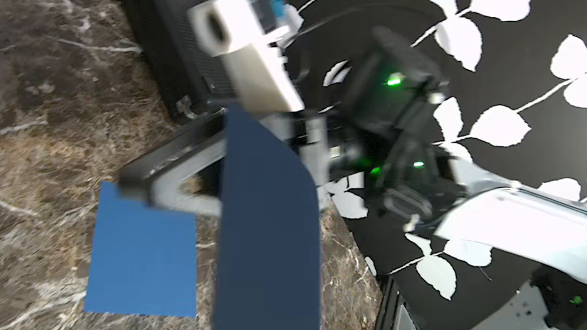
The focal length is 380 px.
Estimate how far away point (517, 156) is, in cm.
75.2
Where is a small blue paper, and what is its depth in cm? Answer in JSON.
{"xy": [141, 281], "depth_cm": 37.0}
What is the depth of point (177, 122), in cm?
50.3
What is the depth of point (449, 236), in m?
0.320
